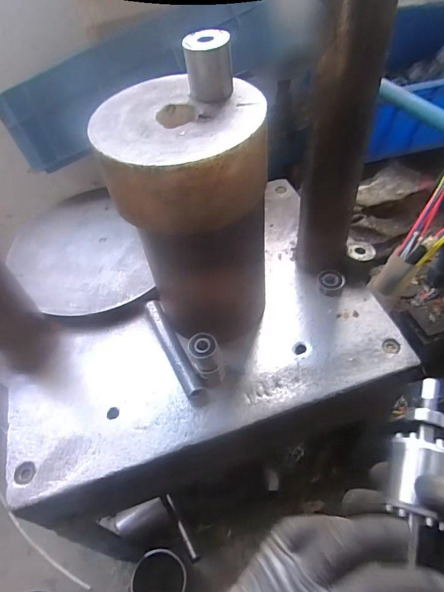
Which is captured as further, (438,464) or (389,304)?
(389,304)

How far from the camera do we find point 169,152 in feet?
0.961

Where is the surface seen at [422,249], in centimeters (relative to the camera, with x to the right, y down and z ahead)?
(25.8, -6.0, 51.2)

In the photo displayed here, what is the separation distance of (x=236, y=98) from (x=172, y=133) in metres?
0.070

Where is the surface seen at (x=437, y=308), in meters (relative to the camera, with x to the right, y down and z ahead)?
(0.312, 0.018, 0.575)

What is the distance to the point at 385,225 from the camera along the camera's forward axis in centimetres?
66.4

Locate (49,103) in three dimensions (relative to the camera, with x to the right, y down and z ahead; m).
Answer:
(-0.250, -0.278, 0.574)

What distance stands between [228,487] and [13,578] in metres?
0.411

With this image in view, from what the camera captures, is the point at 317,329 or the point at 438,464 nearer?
the point at 438,464

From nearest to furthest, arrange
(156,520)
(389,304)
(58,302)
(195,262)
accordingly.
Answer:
(195,262)
(58,302)
(389,304)
(156,520)

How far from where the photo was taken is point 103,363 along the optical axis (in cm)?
47.7

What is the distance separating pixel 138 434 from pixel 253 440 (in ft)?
1.291

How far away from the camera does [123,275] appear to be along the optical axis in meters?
0.532

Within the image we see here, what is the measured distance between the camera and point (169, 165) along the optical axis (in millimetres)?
284

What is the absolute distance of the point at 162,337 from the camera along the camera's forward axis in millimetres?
471

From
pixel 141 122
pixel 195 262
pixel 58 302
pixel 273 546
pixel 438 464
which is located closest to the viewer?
pixel 273 546

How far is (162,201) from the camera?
0.309 m

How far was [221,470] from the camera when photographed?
29.33 inches

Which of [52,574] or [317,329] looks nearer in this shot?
[317,329]

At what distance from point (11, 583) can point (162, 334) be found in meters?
0.595

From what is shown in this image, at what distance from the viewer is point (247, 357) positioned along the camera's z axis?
0.467m

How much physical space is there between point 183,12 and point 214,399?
1.695 ft

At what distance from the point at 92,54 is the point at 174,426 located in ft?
1.702
